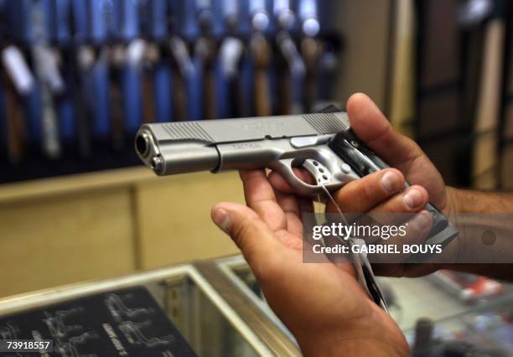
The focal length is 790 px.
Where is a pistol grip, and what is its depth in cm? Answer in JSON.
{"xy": [375, 164], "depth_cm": 54.7}
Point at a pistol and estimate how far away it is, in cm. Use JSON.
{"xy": [271, 152], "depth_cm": 53.8}
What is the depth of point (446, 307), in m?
0.57
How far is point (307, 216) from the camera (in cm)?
54.7
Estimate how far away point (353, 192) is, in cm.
53.0
